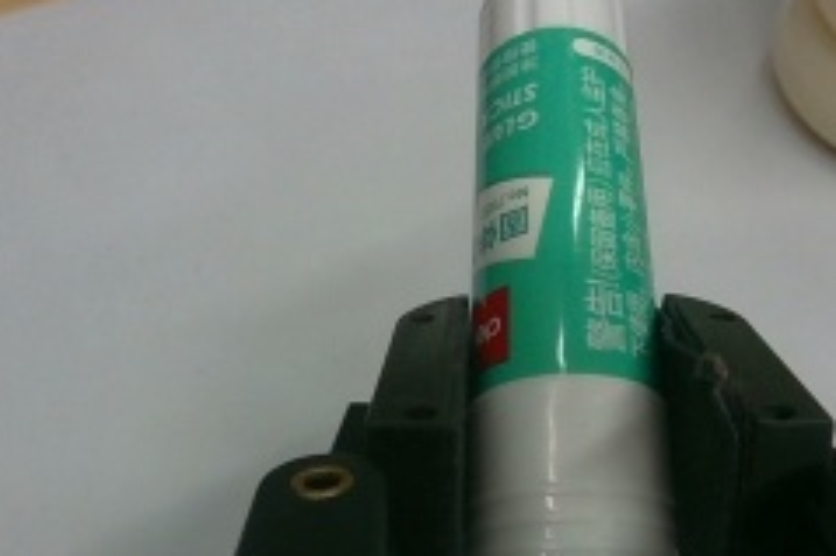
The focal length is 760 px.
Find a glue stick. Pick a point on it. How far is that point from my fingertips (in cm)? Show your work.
Where the fingertips would meet: at (558, 387), depth ≈ 11.4 cm
Glue stick: at (568, 501), depth ≈ 7.5 cm
Ahead = object depth - fingertip depth = 7.5 - 11.4 = -3.9 cm
Right of the fingertips ≈ -0.2 cm
Down from the fingertips ≈ 0.9 cm
Straight-line distance = √(ahead² + right² + down²) = √((-3.9)² + (-0.2)² + 0.9²) = 4.0 cm
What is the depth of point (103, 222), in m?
0.229
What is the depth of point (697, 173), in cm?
24.7
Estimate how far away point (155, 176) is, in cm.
24.0
